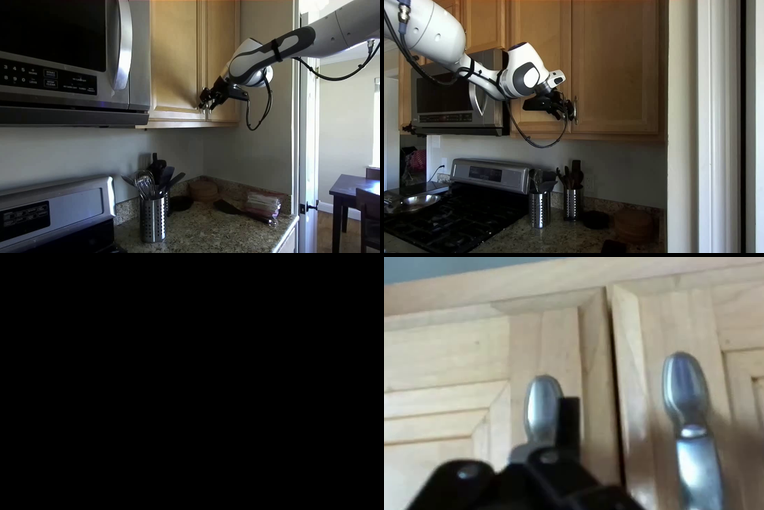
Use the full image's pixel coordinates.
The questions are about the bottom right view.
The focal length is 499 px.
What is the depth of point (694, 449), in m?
0.151
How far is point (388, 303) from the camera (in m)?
0.231
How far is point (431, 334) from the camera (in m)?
0.201
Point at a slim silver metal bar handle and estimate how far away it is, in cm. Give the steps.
Position in the image: (698, 478)
Edge pixels: (675, 445), (713, 439)
Apparent size = √((713 - 675)² + (445 - 439)²) = 38 px
True size ≈ 1.1 cm
Depth = focal length · true size / apparent size = 499 · 1.1 / 38 = 14.4 cm
